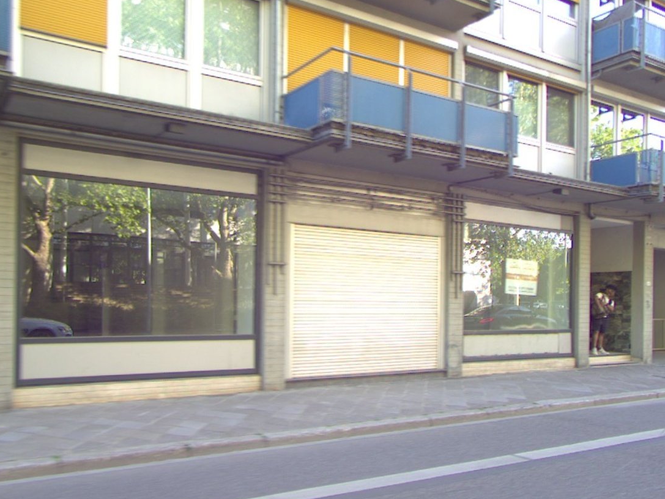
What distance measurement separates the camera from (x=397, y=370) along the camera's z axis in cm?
1094

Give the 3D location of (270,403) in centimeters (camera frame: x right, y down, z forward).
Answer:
(-86, 203, 814)

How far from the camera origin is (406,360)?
11.2m

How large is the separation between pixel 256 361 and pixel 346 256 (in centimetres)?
241

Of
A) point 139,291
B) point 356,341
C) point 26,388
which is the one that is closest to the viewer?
point 26,388

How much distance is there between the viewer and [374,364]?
10715 millimetres

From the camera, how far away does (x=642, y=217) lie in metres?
15.8

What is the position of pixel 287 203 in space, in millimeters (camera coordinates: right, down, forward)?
(-743, -705, 9822)

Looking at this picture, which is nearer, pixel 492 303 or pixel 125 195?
pixel 125 195

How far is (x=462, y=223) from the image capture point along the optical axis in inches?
499

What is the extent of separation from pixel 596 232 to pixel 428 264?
7090 millimetres

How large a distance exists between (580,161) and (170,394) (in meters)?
10.6

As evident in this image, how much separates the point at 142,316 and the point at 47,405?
21.8ft

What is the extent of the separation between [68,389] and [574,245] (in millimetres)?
11204

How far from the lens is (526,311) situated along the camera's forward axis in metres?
14.9

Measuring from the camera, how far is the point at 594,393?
33.9 ft

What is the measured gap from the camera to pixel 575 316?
555 inches

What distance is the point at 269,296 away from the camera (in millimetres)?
9430

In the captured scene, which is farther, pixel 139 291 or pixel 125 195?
pixel 139 291

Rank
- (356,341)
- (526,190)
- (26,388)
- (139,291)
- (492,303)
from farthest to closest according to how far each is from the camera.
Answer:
1. (492,303)
2. (139,291)
3. (526,190)
4. (356,341)
5. (26,388)

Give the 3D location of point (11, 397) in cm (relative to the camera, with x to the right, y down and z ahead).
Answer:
(-408, 180, 721)

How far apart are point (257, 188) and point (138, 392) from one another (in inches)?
138

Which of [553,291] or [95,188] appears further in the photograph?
[553,291]
